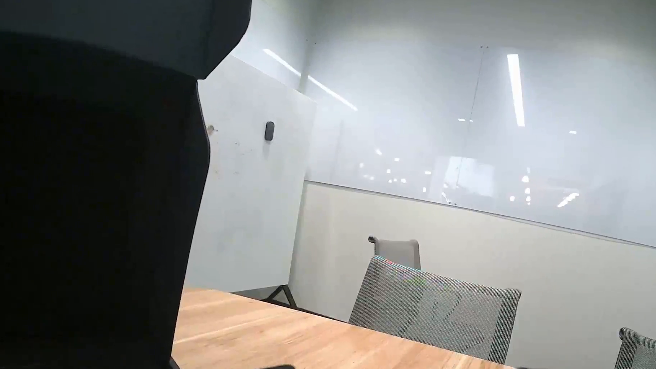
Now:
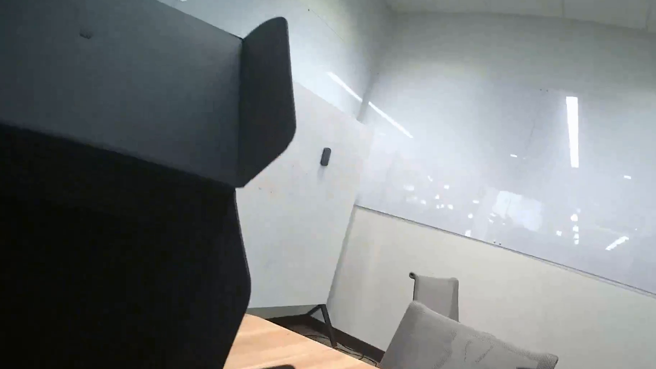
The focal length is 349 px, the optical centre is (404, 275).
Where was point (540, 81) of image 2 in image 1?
[480, 40]
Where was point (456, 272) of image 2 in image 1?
[415, 235]
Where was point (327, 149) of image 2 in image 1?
[270, 123]
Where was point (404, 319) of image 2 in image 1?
[367, 272]
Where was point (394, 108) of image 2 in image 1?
[335, 78]
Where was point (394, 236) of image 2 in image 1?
[349, 208]
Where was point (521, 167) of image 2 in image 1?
[469, 127]
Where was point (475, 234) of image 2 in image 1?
[430, 198]
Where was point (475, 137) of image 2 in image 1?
[421, 101]
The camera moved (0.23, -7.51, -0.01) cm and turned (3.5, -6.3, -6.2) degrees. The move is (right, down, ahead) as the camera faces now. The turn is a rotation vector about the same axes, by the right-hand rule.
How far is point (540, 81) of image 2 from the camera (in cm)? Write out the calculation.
In image 1: (480, 40)
Lens distortion: too large to triangulate
Depth by eye ≈ 244.4 cm
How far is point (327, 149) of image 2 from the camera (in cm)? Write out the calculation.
In image 1: (270, 123)
Lens distortion: small
Without the rotation = (270, 123) rotated by (-3.5, 6.3, 6.2) degrees = (330, 141)
Shift in y = 141 − 149 = -8 px, too small to triangulate
Depth by eye ≈ 242.6 cm
